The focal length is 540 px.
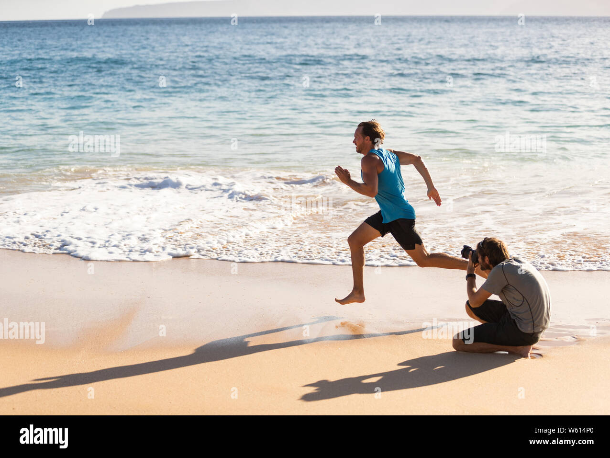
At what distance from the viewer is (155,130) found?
15.6m

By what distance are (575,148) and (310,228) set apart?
8.41m

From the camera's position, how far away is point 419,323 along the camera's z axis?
4.51 m

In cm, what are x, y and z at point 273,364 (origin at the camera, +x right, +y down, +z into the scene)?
(-22, 96, 384)

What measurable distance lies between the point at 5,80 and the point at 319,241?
2319 cm

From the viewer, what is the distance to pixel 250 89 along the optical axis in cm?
2238

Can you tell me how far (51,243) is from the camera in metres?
6.72

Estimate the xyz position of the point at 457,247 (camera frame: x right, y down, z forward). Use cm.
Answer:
(185, 22, 659)

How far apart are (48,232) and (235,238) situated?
8.12ft

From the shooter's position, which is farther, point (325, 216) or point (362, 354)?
point (325, 216)

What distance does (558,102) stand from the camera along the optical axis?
18957 millimetres

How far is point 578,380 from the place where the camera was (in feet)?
11.5

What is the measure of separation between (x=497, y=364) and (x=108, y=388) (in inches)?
103

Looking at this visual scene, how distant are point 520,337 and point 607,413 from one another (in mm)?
788

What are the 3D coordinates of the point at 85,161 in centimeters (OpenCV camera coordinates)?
(-498, -154, 1237)

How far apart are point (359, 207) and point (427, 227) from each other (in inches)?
60.4

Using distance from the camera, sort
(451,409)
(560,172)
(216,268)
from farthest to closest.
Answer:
1. (560,172)
2. (216,268)
3. (451,409)

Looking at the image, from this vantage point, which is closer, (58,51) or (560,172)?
(560,172)

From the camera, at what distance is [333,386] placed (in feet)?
11.5

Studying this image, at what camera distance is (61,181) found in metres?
10.5

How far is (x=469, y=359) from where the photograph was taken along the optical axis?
12.6ft

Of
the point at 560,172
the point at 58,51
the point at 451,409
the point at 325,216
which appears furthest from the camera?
the point at 58,51

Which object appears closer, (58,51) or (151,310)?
(151,310)
